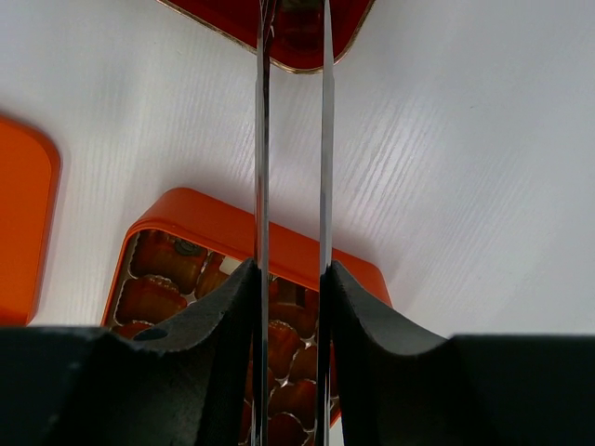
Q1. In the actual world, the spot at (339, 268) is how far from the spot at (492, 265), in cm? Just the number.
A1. 20.2

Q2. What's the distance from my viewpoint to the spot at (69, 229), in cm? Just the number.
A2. 27.4

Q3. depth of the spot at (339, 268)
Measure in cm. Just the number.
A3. 13.0

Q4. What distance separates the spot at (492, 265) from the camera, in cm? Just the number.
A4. 27.9

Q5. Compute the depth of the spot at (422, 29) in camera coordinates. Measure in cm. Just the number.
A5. 21.1

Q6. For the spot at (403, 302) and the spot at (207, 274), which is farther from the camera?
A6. spot at (403, 302)

